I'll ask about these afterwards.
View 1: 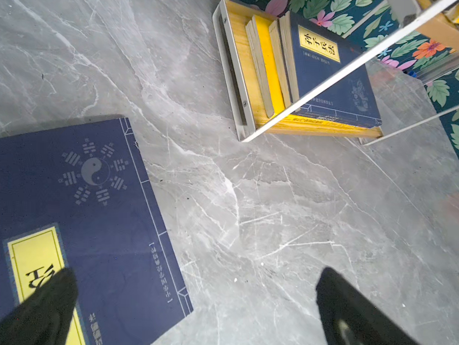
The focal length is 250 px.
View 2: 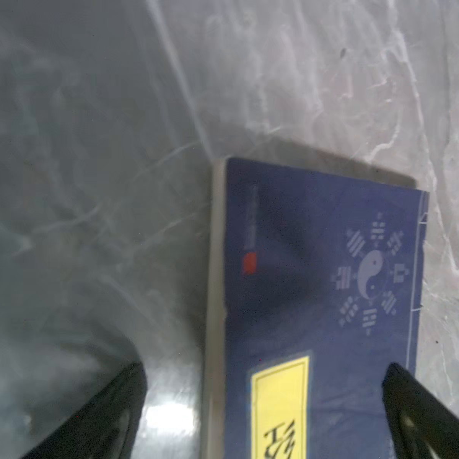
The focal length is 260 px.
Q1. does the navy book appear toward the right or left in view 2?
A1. right

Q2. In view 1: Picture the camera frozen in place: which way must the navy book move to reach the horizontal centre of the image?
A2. right

